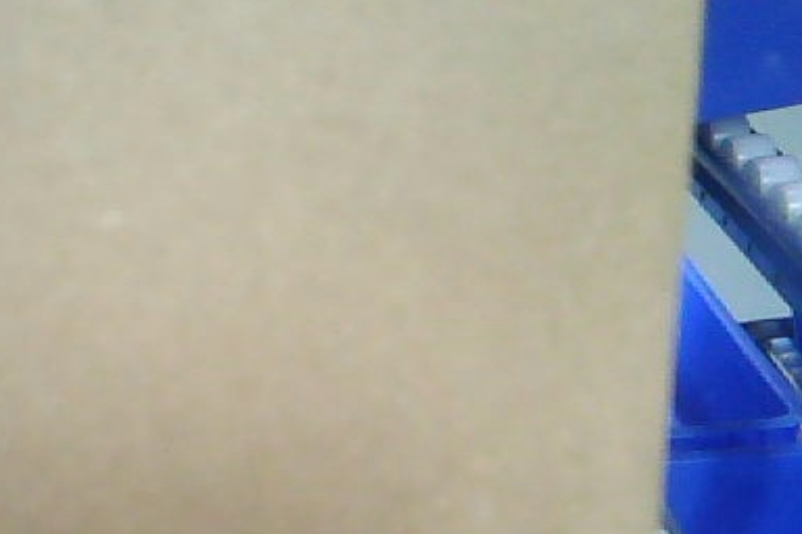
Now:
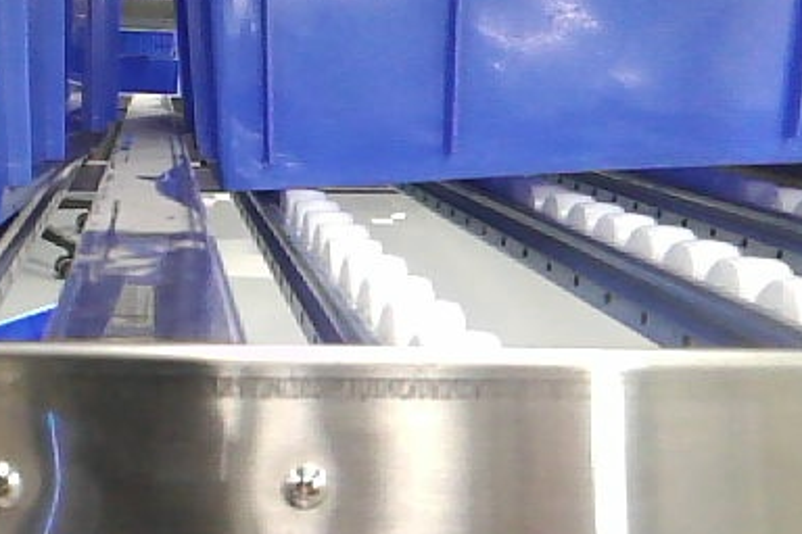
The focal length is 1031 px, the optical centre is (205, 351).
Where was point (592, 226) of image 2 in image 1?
[799, 209]
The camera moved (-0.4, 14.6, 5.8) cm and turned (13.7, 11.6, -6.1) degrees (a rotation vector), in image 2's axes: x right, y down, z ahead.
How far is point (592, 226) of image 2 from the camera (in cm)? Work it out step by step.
Match in image 1: (799, 209)
Lens distortion: small
Corrected for the turn = (799, 209) rotated by (-13.7, -11.6, 6.1) degrees = (546, 507)
Shift in y = 507 - 226 = 281 px
Pixels from centre = 507 - 351 = 156 px
Depth = (focal length · move down - pixels from centre · move ahead) / shift = (1031 · 14.6 - 156 · 5.8) / 281 = (15052.6 - 904.8) / 281 = 14147.8 / 281 = 50.3 cm
